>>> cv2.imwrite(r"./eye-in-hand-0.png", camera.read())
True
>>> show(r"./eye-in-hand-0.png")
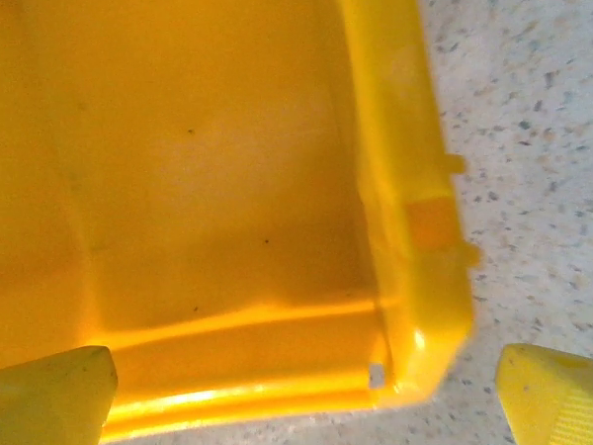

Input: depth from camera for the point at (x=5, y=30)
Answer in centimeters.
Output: By my estimate, the point at (x=5, y=30) is 12.1 centimeters from the camera.
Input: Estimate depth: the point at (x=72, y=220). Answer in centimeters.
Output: Relative to the camera, the point at (x=72, y=220) sits at a depth of 13.3 centimeters.
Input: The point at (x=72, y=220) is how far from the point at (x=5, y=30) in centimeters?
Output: The distance from the point at (x=5, y=30) to the point at (x=72, y=220) is 6.2 centimeters.
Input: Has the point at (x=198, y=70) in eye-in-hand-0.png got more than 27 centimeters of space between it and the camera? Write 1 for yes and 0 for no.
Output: 0
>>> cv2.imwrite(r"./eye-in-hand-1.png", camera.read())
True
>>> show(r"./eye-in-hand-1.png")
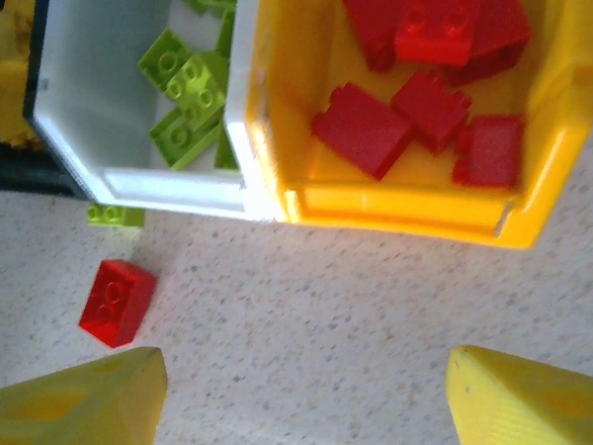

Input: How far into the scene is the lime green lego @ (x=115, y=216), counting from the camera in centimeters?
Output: The depth of the lime green lego @ (x=115, y=216) is 24.9 centimeters.
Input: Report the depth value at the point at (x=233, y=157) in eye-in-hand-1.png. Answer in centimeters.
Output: The camera depth at the point at (x=233, y=157) in eye-in-hand-1.png is 21.8 centimeters.
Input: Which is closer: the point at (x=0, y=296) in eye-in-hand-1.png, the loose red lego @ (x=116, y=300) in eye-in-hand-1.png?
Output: Between the point at (x=0, y=296) in eye-in-hand-1.png and the loose red lego @ (x=116, y=300) in eye-in-hand-1.png, the one that comes first in depth is the loose red lego @ (x=116, y=300) in eye-in-hand-1.png.
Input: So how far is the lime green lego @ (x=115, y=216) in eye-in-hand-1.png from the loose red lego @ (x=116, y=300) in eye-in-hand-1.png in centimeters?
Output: The distance of the lime green lego @ (x=115, y=216) in eye-in-hand-1.png from the loose red lego @ (x=116, y=300) in eye-in-hand-1.png is about 5.4 centimeters.
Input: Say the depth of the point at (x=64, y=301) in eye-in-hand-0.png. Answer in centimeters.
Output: The point at (x=64, y=301) in eye-in-hand-0.png appears at a camera distance of 12.2 centimeters.
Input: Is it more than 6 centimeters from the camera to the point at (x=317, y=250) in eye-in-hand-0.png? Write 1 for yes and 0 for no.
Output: 1
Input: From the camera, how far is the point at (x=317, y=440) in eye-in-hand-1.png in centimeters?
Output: Relative to the camera, the point at (x=317, y=440) in eye-in-hand-1.png sits at a depth of 22.0 centimeters.
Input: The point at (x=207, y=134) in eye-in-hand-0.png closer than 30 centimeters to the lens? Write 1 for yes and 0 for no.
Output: 1
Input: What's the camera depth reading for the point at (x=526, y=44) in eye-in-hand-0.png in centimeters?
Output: The point at (x=526, y=44) in eye-in-hand-0.png lies at roughly 12.1 centimeters from the camera.
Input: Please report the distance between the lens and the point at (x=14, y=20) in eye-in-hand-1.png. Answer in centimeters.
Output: The point at (x=14, y=20) in eye-in-hand-1.png appears at a camera distance of 25.2 centimeters.
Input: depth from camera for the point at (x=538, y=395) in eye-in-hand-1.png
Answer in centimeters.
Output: The z-distance from the camera to the point at (x=538, y=395) in eye-in-hand-1.png is 6.7 centimeters.
